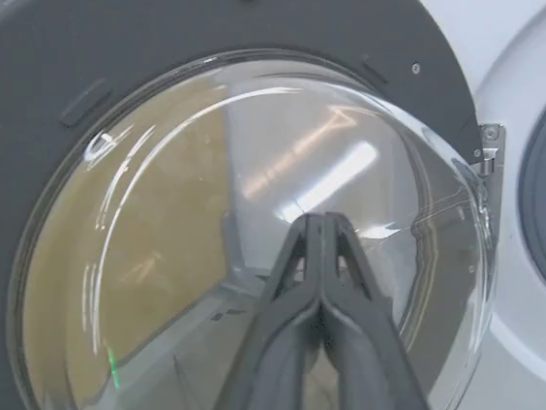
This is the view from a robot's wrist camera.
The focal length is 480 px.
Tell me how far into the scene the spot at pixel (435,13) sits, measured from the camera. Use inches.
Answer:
Looks like 16.6 inches.
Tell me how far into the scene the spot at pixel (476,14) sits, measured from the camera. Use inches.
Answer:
Looks like 16.1 inches.
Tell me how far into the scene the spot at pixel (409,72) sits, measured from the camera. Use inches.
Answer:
Looks like 13.0 inches.
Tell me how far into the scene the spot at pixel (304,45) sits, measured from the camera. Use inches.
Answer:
Looks like 10.8 inches.
